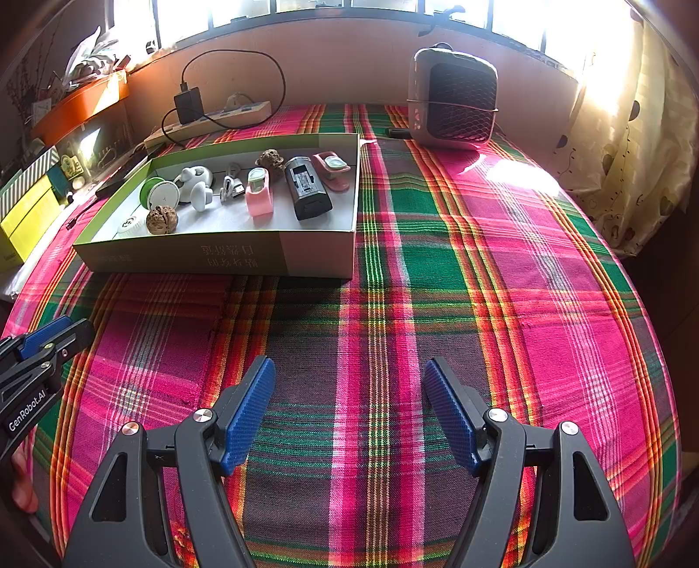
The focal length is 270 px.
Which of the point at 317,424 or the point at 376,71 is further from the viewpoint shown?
the point at 376,71

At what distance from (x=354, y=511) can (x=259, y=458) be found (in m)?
0.05

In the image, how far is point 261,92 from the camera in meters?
0.41

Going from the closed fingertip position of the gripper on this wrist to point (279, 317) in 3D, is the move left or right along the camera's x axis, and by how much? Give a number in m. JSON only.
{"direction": "left", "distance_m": 0.037}

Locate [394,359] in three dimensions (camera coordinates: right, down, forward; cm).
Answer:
(2.3, 3.2, 12.5)

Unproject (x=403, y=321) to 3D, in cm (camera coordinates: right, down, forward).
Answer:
(2.9, 1.5, 13.8)

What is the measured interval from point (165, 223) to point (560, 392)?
0.29m

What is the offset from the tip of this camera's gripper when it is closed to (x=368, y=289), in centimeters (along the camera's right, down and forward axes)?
(1.0, -3.8, 2.0)

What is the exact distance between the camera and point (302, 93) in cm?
42.0

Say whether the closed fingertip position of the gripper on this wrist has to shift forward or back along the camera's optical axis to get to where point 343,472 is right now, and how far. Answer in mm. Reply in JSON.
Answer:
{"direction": "back", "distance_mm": 36}

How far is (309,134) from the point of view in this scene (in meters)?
0.21

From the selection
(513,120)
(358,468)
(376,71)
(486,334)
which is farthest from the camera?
(513,120)

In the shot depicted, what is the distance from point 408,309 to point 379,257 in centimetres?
4.1

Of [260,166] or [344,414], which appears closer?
[344,414]

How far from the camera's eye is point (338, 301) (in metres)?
0.14

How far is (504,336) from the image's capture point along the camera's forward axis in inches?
5.13

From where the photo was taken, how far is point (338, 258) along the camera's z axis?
0.14 metres

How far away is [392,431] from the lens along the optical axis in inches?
4.09

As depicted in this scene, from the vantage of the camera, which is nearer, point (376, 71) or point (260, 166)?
point (260, 166)

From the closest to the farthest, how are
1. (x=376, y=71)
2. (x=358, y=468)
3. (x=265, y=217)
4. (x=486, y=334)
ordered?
(x=358, y=468) < (x=486, y=334) < (x=265, y=217) < (x=376, y=71)

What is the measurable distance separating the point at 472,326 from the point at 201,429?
0.441 feet

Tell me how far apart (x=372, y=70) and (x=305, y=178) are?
1.314 feet

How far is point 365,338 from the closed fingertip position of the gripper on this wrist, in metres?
0.02

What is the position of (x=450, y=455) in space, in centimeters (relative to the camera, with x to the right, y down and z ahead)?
(4.5, 7.1, 9.5)

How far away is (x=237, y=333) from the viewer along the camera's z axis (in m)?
0.13

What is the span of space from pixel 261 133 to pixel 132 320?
12.10 inches

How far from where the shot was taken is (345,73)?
15.27 inches
